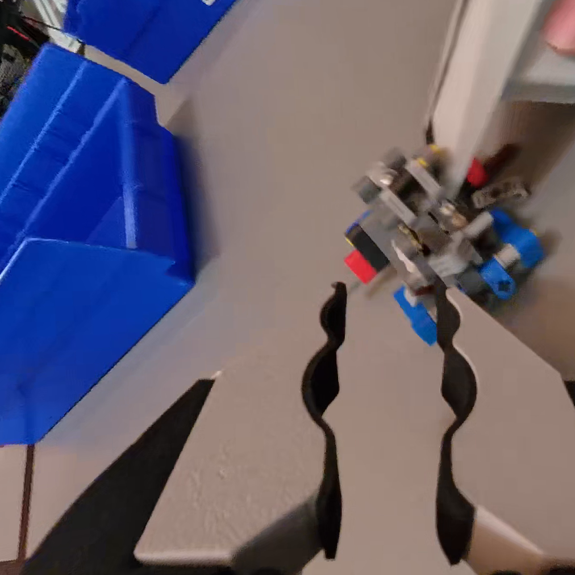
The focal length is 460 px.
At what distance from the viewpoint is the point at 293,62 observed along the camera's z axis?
13.93 inches

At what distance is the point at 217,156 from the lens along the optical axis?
1.303 ft

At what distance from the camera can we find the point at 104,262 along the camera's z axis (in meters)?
0.317

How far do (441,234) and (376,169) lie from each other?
33 mm

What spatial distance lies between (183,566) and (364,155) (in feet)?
0.777

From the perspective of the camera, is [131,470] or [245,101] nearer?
[131,470]

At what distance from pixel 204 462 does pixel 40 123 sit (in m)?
0.457

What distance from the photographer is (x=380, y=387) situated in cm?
20.3

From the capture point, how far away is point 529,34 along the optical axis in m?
0.132

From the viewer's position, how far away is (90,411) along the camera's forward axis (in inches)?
16.72

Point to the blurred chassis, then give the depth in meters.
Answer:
[434,242], 0.157 meters

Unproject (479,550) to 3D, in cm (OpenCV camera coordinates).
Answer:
(2.9, 4.0, 6.1)

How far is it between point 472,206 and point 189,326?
0.737 feet

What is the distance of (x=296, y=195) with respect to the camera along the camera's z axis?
300 millimetres

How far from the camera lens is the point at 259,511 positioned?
0.224ft

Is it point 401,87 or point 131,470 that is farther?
point 401,87

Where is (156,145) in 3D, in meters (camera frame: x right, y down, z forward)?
(-0.095, -0.109, 0.409)
